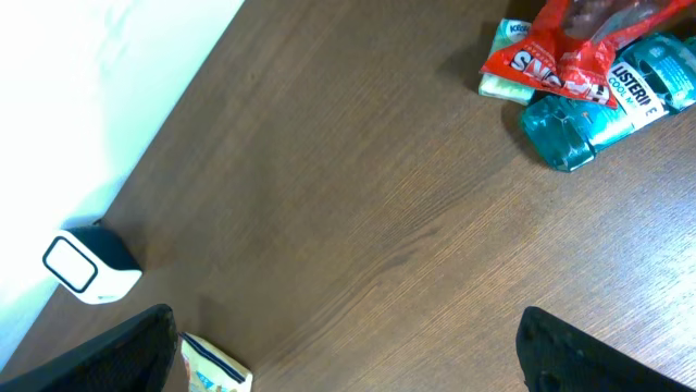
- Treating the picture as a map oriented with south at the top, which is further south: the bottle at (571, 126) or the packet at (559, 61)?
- The packet
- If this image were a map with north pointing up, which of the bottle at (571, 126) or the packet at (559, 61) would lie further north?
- The packet
